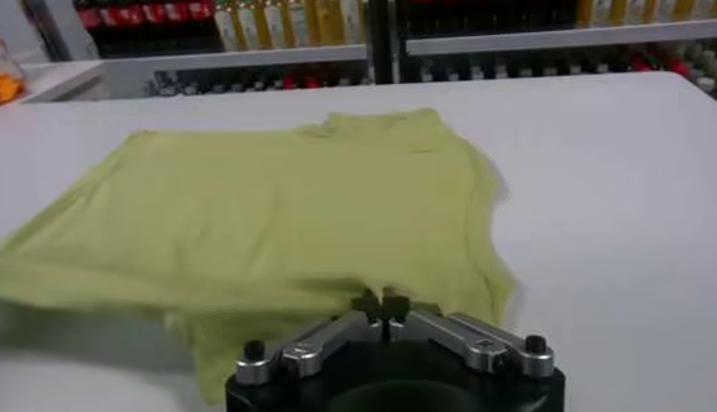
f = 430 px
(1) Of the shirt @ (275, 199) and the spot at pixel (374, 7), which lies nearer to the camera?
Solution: The shirt @ (275, 199).
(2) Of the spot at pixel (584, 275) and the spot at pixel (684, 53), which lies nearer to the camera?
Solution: The spot at pixel (584, 275).
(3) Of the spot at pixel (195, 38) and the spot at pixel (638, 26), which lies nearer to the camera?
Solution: The spot at pixel (638, 26).
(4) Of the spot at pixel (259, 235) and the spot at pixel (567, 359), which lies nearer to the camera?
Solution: The spot at pixel (567, 359).
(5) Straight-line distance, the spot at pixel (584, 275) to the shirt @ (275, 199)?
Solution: 0.313 meters.
